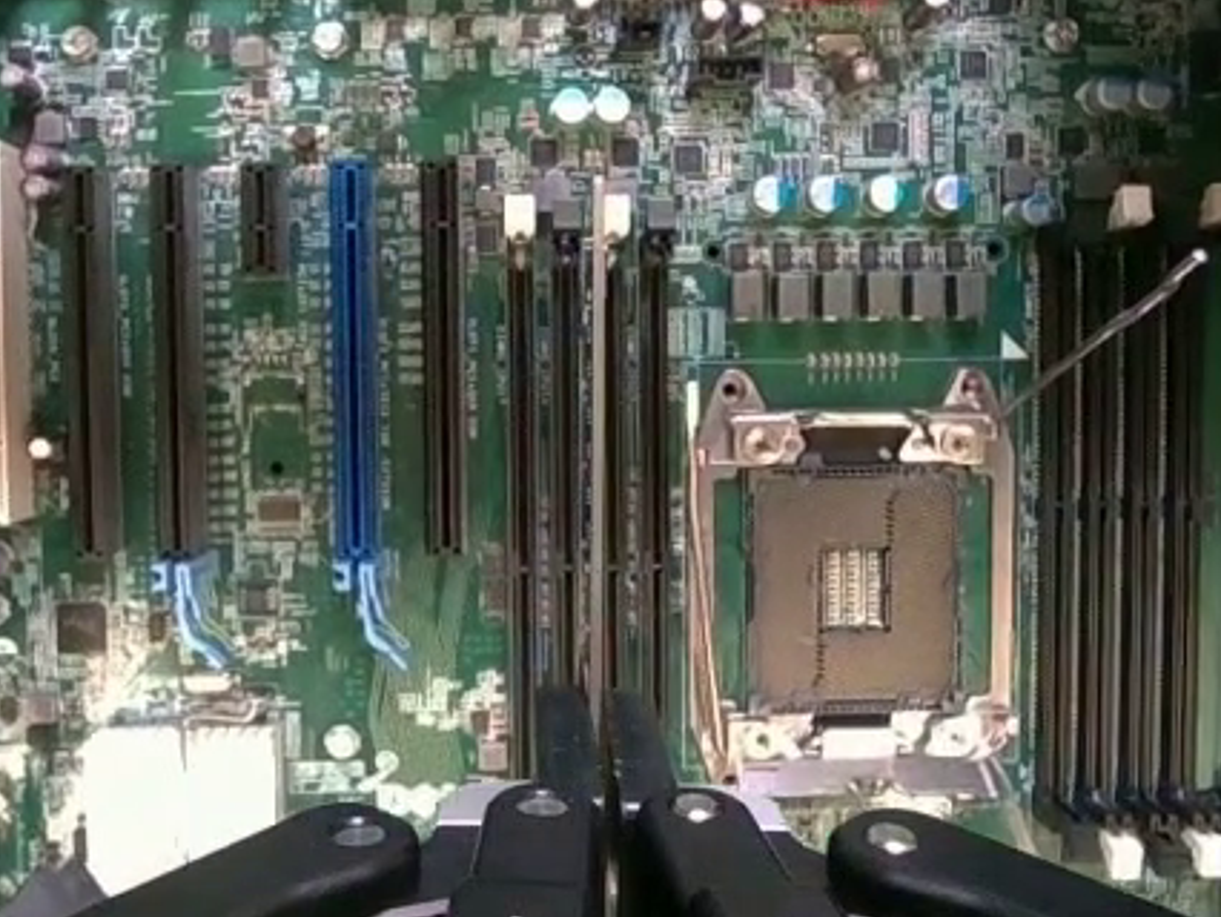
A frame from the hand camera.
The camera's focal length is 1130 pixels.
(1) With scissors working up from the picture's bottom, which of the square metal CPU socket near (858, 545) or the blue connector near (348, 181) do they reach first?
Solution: the square metal CPU socket
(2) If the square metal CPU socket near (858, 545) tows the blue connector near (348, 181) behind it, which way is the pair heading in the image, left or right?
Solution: right
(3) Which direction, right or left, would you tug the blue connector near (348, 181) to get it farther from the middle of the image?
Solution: left
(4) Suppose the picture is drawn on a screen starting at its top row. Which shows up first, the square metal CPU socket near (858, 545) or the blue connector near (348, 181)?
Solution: the blue connector
